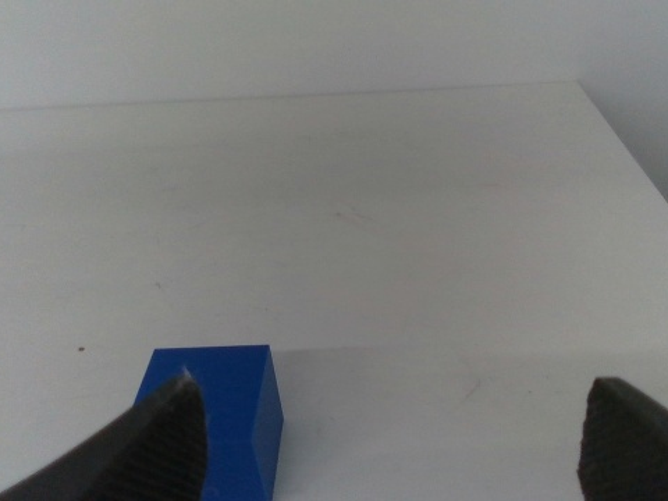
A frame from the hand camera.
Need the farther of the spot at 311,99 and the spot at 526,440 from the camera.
spot at 311,99

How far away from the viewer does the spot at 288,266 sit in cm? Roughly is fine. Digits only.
41

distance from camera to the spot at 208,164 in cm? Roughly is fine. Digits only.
53

